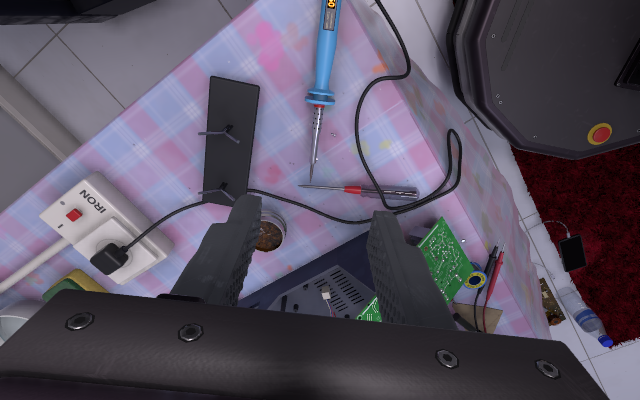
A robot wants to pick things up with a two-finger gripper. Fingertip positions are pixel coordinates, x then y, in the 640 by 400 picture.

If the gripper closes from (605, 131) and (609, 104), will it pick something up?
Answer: No

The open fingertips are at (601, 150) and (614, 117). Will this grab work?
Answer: No

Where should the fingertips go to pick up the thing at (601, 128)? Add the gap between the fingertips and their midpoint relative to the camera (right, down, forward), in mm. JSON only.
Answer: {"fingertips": [[595, 151], [606, 117]], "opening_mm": 74, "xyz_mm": [598, -139, 742]}

